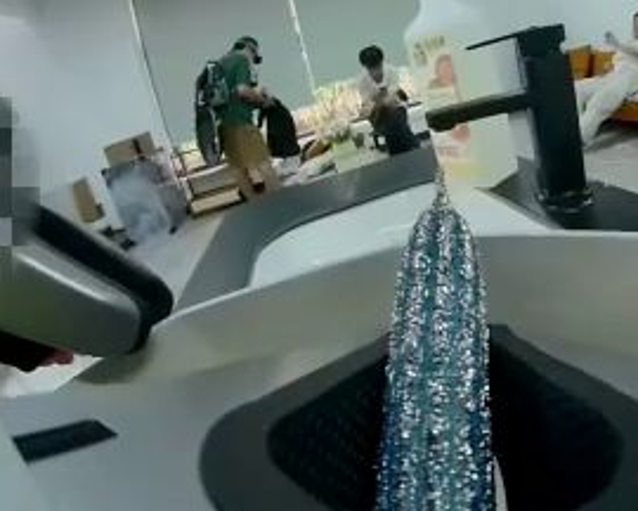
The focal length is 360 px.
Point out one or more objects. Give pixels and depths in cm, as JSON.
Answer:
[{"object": "glittery blue scrubber", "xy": [424, 325], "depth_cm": 8.1}]

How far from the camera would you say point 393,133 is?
262.8cm

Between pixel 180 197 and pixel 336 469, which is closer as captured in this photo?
pixel 336 469

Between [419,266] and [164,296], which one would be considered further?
[164,296]

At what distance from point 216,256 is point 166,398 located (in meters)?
0.380

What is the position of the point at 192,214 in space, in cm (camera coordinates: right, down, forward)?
(-130.9, -38.2, 387.8)

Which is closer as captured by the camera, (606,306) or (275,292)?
(606,306)

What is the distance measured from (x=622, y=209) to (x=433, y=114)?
209 mm

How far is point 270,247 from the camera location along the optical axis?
1.671ft

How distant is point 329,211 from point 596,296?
460 millimetres

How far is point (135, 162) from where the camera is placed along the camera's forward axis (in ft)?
11.061

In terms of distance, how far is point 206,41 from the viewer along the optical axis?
3400 millimetres

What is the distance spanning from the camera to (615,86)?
168.8 centimetres

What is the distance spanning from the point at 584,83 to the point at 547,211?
2612mm

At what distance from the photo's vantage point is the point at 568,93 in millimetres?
244

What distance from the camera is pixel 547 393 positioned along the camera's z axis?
0.222 ft

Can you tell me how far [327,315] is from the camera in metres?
0.162

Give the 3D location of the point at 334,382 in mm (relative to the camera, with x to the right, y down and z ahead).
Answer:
(2, 27, 82)
